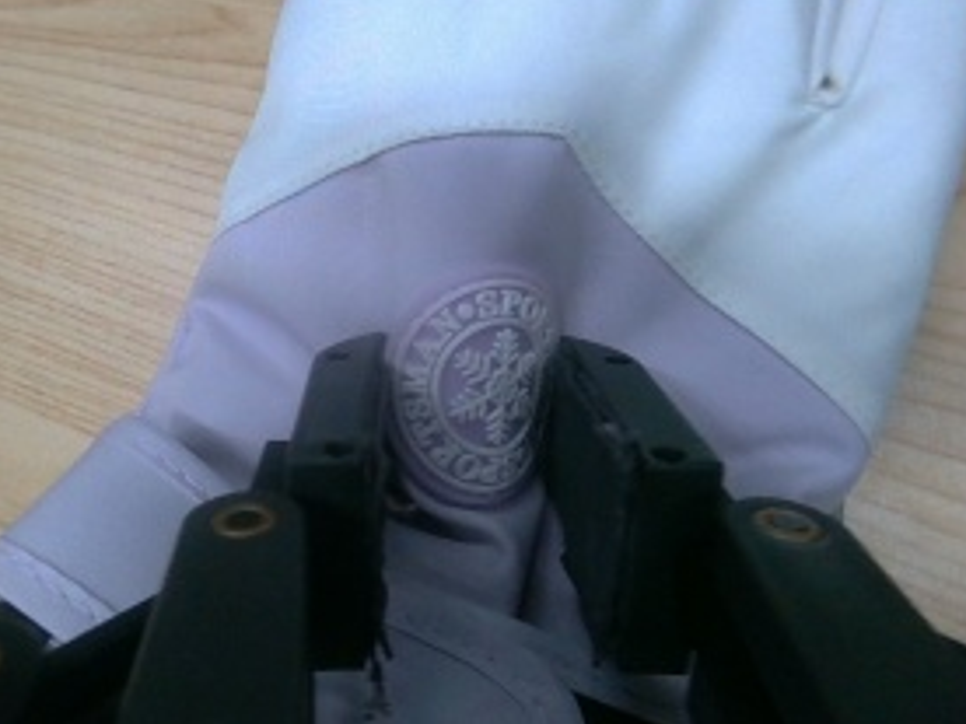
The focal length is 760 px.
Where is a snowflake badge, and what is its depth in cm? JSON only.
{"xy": [477, 410], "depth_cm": 9.3}
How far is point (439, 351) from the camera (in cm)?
9.2
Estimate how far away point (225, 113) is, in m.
0.157
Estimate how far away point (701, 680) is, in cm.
6.8
